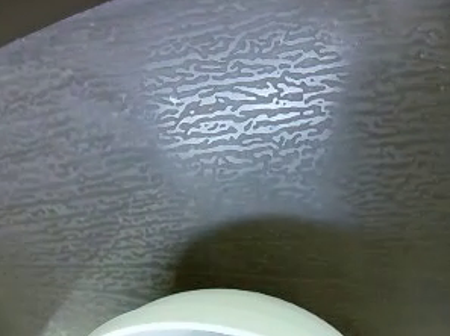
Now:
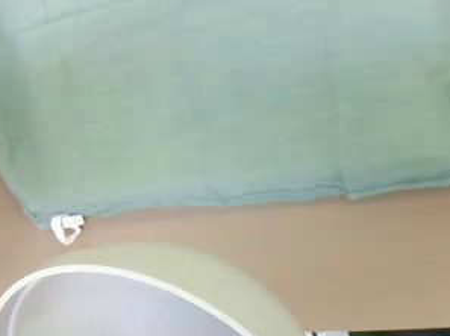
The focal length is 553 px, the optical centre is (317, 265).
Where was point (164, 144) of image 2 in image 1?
out of view
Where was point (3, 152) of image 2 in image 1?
out of view
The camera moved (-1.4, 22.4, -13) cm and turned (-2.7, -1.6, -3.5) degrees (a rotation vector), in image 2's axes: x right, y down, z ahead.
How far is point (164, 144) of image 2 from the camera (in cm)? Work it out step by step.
Same point in image 1: out of view, so can't triangulate
Depth by eye ≈ 41.4 cm
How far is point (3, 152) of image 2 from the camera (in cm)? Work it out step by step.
Same point in image 1: out of view, so can't triangulate
Depth by eye ≈ 42.3 cm
